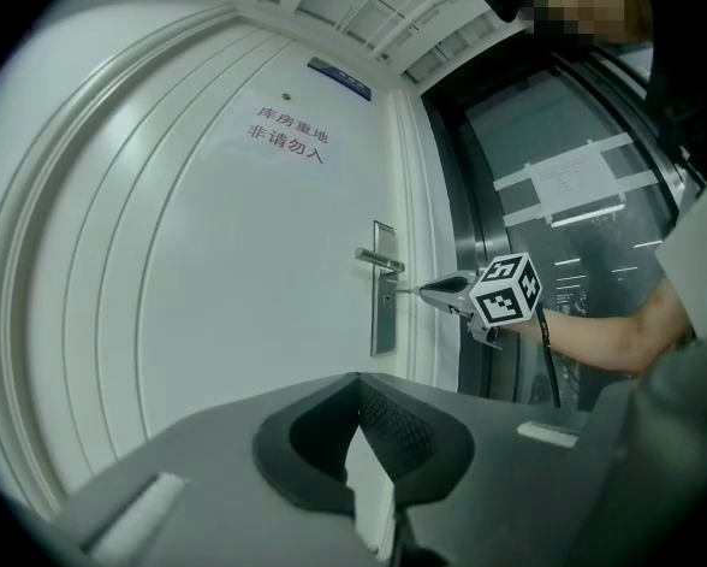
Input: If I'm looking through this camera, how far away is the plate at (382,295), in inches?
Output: 16.6
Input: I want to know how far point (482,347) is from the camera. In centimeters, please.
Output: 49.0
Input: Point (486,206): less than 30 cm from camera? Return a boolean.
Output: False
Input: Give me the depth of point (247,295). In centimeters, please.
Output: 27.1
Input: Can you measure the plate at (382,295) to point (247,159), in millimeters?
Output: 411
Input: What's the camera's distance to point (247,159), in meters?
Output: 0.285
